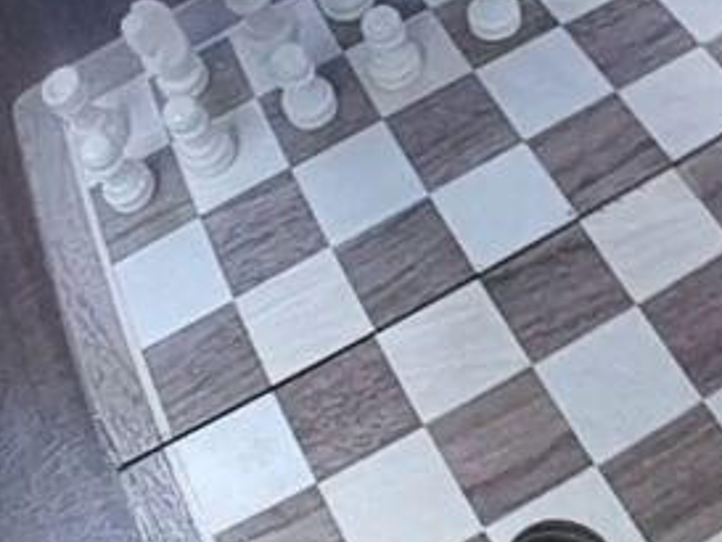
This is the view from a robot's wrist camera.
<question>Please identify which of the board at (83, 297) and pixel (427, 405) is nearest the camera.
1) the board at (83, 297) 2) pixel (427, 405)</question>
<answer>2</answer>
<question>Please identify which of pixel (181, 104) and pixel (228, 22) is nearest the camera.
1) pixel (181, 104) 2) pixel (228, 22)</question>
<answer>1</answer>
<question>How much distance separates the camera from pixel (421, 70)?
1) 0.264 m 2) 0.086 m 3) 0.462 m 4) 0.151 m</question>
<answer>1</answer>
